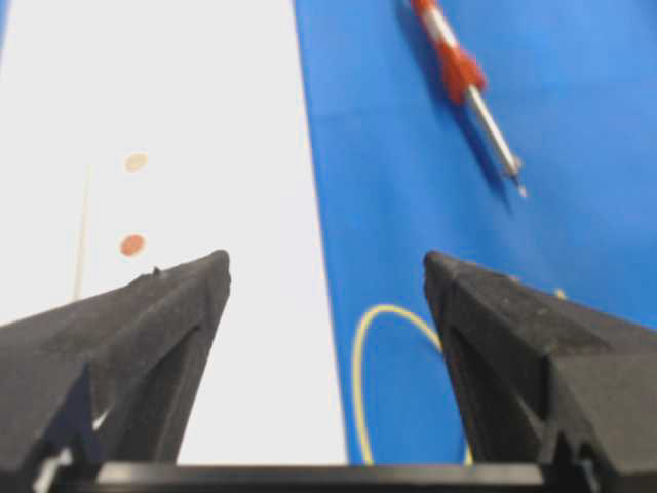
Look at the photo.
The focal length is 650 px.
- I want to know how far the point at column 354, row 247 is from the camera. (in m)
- 0.400 m.
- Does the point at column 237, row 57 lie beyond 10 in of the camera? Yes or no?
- Yes.
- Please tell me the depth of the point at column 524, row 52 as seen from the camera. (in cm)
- 46.0 cm.
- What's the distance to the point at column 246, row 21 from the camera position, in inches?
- 19.6 in.
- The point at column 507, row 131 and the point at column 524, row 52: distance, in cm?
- 7.2 cm.
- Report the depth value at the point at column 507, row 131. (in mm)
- 428 mm.
